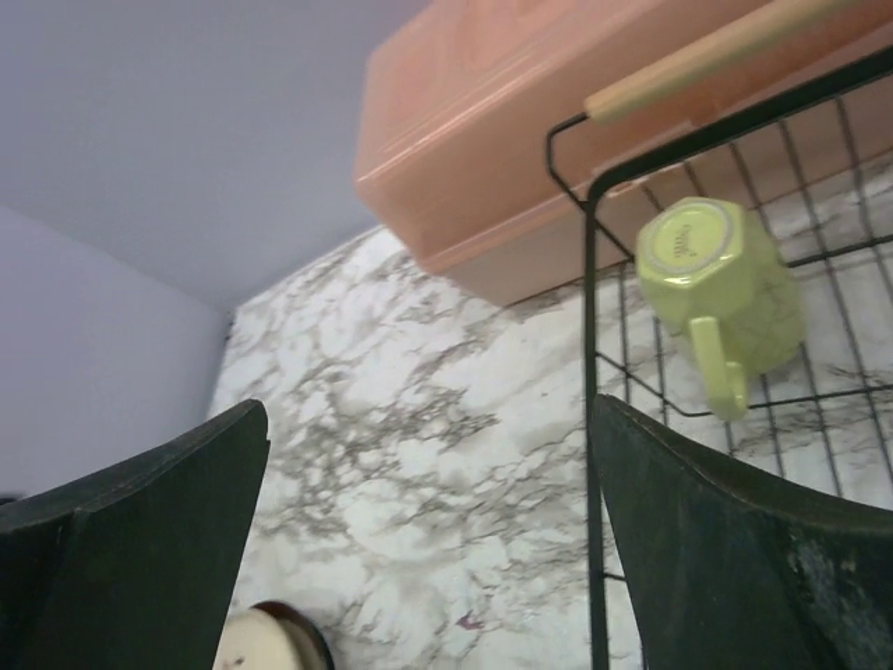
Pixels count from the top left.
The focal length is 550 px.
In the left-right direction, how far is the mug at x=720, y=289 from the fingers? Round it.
right 0.15 m

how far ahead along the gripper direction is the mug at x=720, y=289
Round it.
roughly 0.13 m

